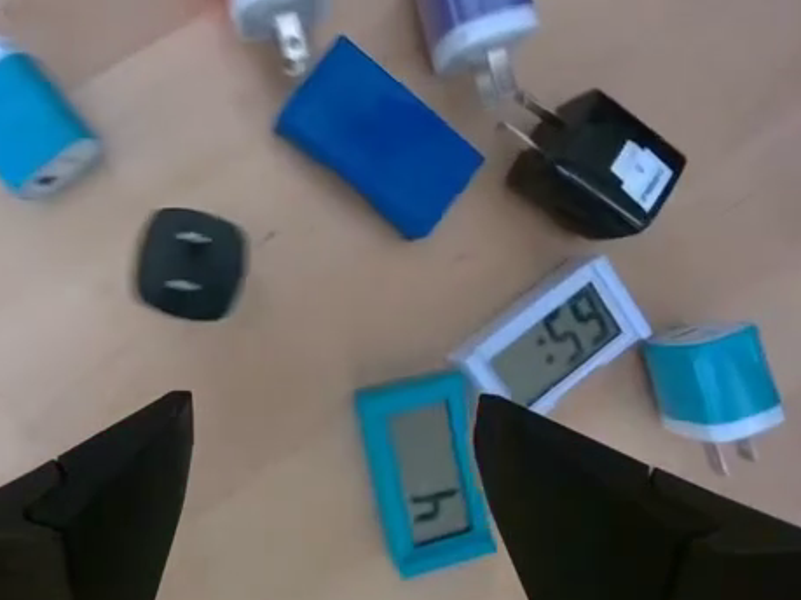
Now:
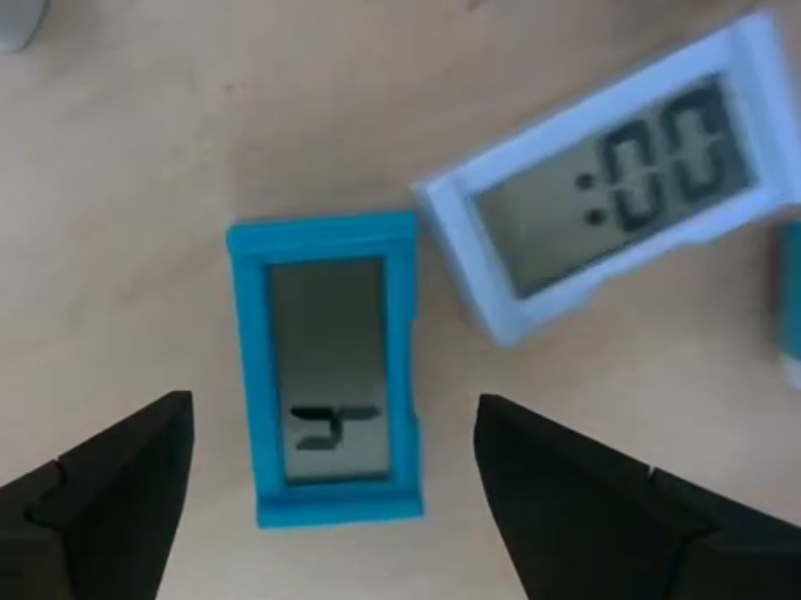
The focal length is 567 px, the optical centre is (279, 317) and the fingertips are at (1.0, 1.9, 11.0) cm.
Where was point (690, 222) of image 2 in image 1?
[597, 355]
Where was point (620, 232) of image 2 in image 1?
[565, 366]
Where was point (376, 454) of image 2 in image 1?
[460, 517]
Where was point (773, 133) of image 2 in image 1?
[622, 307]
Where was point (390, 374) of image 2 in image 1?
[461, 465]
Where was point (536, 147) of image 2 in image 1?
[513, 329]
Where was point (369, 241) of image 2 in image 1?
[440, 392]
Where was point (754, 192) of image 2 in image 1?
[622, 336]
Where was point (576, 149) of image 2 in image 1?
[533, 328]
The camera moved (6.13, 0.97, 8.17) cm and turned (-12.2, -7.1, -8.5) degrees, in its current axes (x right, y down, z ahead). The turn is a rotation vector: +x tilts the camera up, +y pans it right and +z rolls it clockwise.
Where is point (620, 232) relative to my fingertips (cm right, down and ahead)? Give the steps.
Same point in image 1: (565, 366)
Lens distortion: small
Corrected for the turn = (565, 366) rotated by (12.2, 7.1, 8.5) degrees = (656, 295)
Disparity in y = 295 - 232 = 63 px
Pixels from centre = 295 - 317 = -22 px
Depth = (focal length × move down - pixels from centre × move ahead) / disparity = (567 × 0.97 - (-22) × 8.17) / 63 = (549.99 - (-179.74)) / 63 = 729.73 / 63 = 11.6 cm
Right of the camera = (x - centre x) × depth / focal length = (620 - 279) × 11.6 / 567 = 7.0 cm
Down from the camera = (y - centre y) × depth / focal length = (232 - 317) × 11.6 / 567 = -1.7 cm
Offset = (right, down, depth) - fingertips = (7.0, -1.7, 11.6) - (1.0, 1.9, 11.0) = (6.0, -3.6, 0.6) cm
Between the fingers? no
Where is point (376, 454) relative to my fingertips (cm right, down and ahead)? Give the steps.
Same point in image 1: (460, 517)
Lens distortion: small
Corrected for the turn = (460, 517) rotated by (12.2, 7.1, 8.5) degrees = (505, 424)
Disparity in x = 505 - 376 = 129 px
Pixels from centre = 505 - 279 = 226 px
Depth = (focal length × move right - pixels from centre × move ahead) / disparity = (567 × 6.13 - 226 × 8.17) / 129 = (3475.71 - 1846.42) / 129 = 1629.29 / 129 = 12.6 cm
Right of the camera = (x - centre x) × depth / focal length = (376 - 279) × 12.6 / 567 = 2.2 cm
Down from the camera = (y - centre y) × depth / focal length = (454 - 317) × 12.6 / 567 = 3.0 cm
Offset = (right, down, depth) - fingertips = (2.2, 3.0, 12.6) - (1.0, 1.9, 11.0) = (1.2, 1.1, 1.6) cm
Between the fingers? maybe
